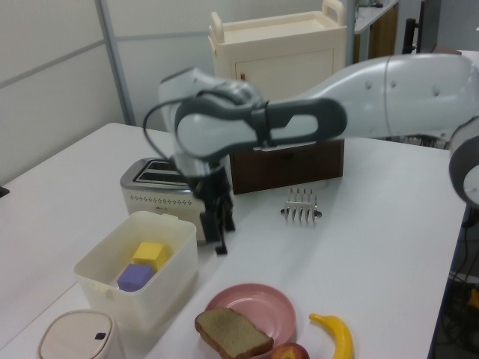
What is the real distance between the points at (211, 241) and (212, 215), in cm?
5.1
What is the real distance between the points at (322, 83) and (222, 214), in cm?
33.1
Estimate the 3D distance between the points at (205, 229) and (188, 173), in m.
0.10
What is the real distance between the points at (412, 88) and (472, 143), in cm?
9.8
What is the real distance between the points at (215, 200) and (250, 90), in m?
0.22
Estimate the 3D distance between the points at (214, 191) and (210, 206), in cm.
3.0
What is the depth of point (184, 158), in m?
0.80
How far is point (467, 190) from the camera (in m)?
0.56
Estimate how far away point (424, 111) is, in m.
0.57
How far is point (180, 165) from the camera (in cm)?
81.4
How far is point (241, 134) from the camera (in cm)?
64.2
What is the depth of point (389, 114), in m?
0.59
